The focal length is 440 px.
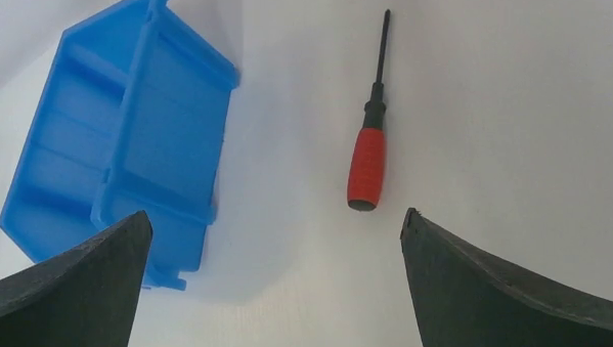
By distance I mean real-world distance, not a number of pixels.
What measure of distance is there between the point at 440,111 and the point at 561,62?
0.236 feet

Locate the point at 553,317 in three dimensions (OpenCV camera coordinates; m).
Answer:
(0.038, 0.023, 0.071)

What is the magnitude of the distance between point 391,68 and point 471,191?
0.111 meters

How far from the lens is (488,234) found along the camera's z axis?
25.4cm

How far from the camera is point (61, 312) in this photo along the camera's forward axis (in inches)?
3.36

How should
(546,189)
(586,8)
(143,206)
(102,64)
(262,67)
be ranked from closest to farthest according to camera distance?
(546,189) → (586,8) → (143,206) → (262,67) → (102,64)

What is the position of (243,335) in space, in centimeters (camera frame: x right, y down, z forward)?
(-4.6, 11.6, 31.4)

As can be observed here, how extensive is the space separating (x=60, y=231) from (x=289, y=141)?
9.17 inches

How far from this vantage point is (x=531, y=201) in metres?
0.249

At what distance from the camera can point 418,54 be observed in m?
0.318

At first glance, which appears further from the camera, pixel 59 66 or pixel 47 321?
pixel 59 66

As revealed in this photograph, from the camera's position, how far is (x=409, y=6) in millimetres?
335

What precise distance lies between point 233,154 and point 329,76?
104 millimetres

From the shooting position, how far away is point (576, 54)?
0.861 feet

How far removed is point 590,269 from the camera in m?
0.225

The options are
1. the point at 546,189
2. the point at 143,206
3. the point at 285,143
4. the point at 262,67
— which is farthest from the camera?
the point at 262,67

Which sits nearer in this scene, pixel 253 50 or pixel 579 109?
pixel 579 109

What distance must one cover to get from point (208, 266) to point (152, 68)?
0.163 meters

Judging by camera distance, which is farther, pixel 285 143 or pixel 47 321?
pixel 285 143

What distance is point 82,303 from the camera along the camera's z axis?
0.094 meters

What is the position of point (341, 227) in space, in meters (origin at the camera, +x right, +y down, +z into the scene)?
(0.023, 0.037, 0.303)

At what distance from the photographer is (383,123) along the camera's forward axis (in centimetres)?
31.3

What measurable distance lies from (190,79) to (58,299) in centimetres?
30.9
